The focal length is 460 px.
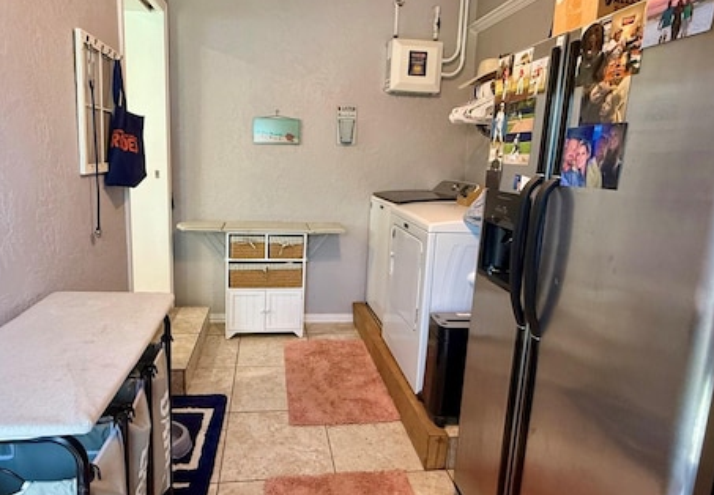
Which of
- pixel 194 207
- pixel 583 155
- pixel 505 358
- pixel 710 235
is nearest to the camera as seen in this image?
pixel 710 235

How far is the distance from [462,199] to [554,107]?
1841 millimetres

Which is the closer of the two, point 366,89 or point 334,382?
point 334,382

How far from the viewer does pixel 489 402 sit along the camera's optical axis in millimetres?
1685

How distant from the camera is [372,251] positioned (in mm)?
3762

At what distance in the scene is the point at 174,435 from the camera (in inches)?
84.3

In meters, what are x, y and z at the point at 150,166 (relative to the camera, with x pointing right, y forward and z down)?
(-1.52, 3.25, -0.60)

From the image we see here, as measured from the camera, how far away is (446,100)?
3789 mm

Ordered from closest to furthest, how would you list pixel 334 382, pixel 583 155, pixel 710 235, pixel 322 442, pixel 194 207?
1. pixel 710 235
2. pixel 583 155
3. pixel 322 442
4. pixel 334 382
5. pixel 194 207

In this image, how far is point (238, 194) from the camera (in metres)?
3.59

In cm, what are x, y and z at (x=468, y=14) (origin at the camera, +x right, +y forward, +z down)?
(85, 368, -180)

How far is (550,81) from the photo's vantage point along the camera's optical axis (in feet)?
4.51

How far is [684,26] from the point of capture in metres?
0.95

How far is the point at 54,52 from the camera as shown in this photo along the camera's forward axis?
1.54 meters

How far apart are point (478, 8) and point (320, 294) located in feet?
8.40

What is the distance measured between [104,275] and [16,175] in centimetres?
83

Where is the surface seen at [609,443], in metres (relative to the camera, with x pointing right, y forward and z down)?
(0.57, 1.11, 0.45)

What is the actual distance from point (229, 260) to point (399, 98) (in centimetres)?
185

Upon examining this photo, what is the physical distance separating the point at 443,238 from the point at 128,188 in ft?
5.48

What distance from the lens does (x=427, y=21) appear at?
3.63 metres

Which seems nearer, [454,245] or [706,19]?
[706,19]

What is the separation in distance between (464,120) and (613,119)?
2.07 meters
